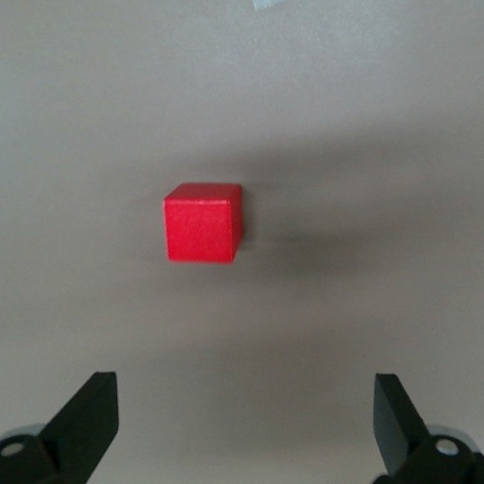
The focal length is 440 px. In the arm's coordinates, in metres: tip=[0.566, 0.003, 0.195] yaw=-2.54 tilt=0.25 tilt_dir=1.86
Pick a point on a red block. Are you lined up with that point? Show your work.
Red block: pixel (202, 213)
Going straight down, the gripper lands at: (280, 214)
Gap right in the picture ≈ -0.052 m
Gap up in the picture ≈ 0.018 m
Picture right, in the arm's axes = (cos(yaw), sin(yaw)) = (cos(-2.54), sin(-2.54)) = (-0.824, -0.566)
Picture up, in the arm's axes = (-sin(yaw), cos(yaw)) = (0.566, -0.824)
Move = gap right × picture right + gap up × picture up = -0.052 × (-0.824, -0.566) + 0.018 × (0.566, -0.824) = (0.053, 0.015) m
Target = tip + move = (0.566, 0.003) + (0.053, 0.015) = (0.619, 0.018) m
Length of the move = √(0.053² + 0.015²) = 0.055 m
Lined up (within 0.02 m)? 0.055 ≥ 0.02, so no
